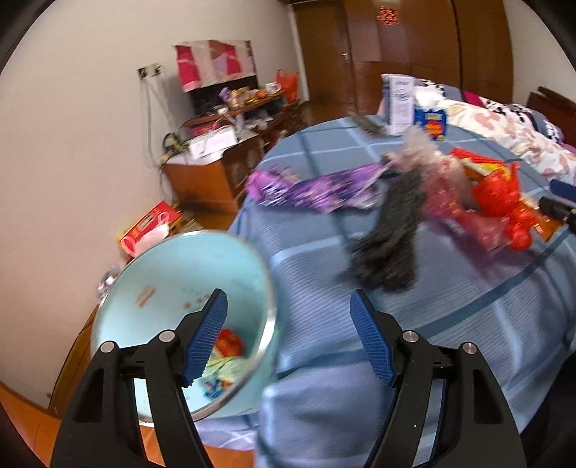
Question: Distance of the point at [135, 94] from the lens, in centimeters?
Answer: Estimated at 87.5 centimeters.

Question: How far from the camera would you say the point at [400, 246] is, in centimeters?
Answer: That's 14.5 centimeters.

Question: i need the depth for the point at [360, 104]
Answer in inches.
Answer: About 116.4 inches from the camera.

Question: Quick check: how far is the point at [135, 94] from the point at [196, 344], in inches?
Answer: That's roughly 58.3 inches.

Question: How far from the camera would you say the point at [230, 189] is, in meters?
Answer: Maybe 1.212 meters.

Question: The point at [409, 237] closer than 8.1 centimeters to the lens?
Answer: No.

